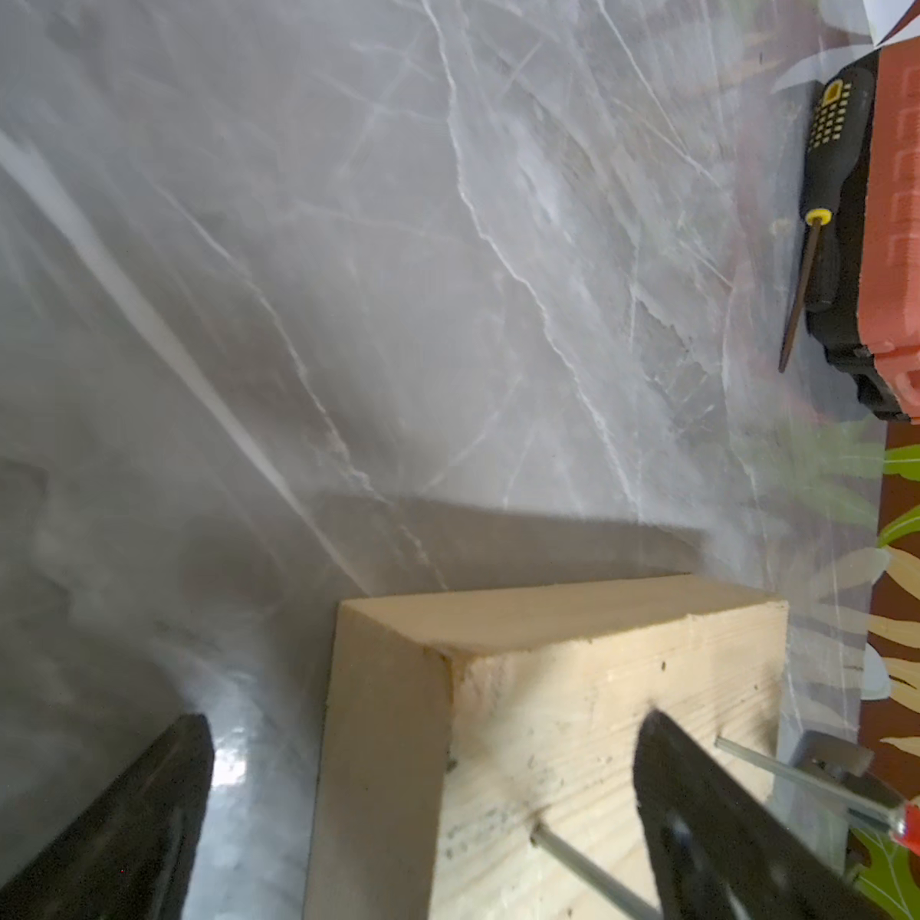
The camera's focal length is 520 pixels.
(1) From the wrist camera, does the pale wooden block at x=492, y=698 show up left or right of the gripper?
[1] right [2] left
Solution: 1
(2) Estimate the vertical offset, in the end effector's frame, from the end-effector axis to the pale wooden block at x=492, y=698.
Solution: Up: 0.5 centimetres
